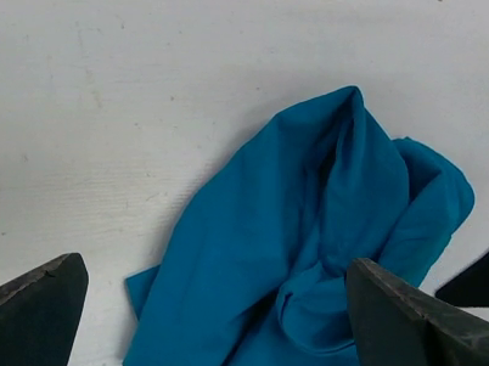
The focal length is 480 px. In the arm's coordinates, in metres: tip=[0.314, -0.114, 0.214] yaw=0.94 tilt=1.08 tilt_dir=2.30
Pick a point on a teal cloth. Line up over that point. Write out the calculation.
Teal cloth: pixel (241, 309)
Spot straight below the gripper: (118, 278)
Error right in the picture ≈ 0.071 m
Error up in the picture ≈ -0.020 m
Picture right, in the arm's axes = (cos(yaw), sin(yaw)) = (cos(0.94), sin(0.94)) = (0.590, 0.808)
Picture up, in the arm's axes = (-sin(yaw), cos(yaw)) = (-0.808, 0.590)
Move = error right · picture right + error up · picture up = 0.071 · (0.590, 0.808) + (-0.020) · (-0.808, 0.590) = (0.058, 0.046) m
Goal = tip + move = (0.314, -0.114) + (0.058, 0.046) = (0.372, -0.068) m
Length of the move = √(0.058² + 0.046²) = 0.074 m
Lined up already (within 0.02 m)? 0.074 ≥ 0.02, so no
